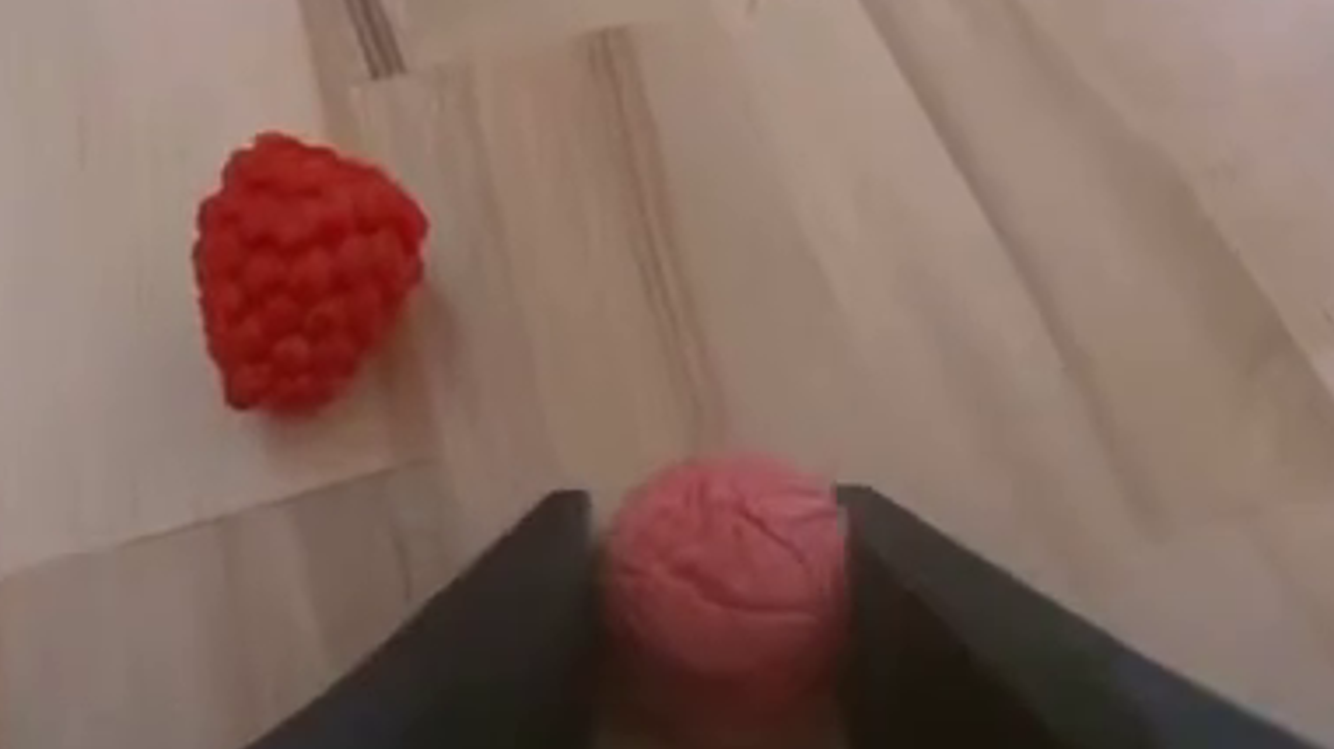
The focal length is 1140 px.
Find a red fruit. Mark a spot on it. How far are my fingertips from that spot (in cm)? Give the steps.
Where the fingertips would meet: pixel (720, 524), depth ≈ 10.9 cm
Red fruit: pixel (313, 225), depth ≈ 10.4 cm
Forward = object depth - fingertip depth = 10.4 - 10.9 = -0.5 cm
Right of the fingertips ≈ -3.8 cm
Down from the fingertips ≈ -2.8 cm
Total distance = √(forward² + right² + down²) = √((-0.5)² + (-3.8)² + (-2.8)²) = 4.7 cm
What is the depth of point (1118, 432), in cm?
11.1
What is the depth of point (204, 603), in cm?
10.4
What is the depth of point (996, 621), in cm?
7.6
